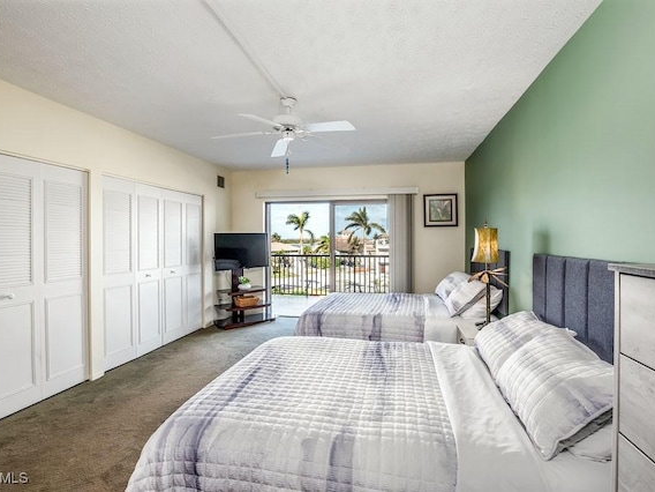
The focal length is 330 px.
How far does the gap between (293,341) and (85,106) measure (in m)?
2.69

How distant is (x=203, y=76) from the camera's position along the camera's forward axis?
90.6 inches

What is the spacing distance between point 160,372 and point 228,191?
317cm

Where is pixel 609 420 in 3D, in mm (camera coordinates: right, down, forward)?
(925, 574, 1121)

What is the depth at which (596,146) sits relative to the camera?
1.68 m

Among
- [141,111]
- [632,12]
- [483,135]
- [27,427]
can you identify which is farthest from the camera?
[483,135]

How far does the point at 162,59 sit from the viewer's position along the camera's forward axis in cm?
208

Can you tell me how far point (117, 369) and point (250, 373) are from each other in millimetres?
2471

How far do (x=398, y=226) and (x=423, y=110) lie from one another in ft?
7.57

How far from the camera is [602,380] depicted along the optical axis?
3.86 feet

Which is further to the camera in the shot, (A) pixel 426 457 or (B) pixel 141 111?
(B) pixel 141 111

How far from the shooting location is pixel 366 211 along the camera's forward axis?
18.1ft

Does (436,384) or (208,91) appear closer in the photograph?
(436,384)

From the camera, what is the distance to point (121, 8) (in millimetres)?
1629

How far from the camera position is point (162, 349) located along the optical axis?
395 cm

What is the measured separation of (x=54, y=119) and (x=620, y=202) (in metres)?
3.90

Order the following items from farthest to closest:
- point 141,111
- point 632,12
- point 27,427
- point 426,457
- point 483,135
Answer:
point 483,135, point 141,111, point 27,427, point 632,12, point 426,457

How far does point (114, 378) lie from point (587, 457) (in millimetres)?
3574

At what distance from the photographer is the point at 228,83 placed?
7.89ft

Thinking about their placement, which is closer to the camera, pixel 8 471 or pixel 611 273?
pixel 611 273

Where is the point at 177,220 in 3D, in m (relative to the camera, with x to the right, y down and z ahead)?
(-2.00, -0.34, 4.33)

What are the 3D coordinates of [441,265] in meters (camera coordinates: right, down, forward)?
(1.72, 0.29, 5.09)

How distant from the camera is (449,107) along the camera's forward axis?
292 centimetres
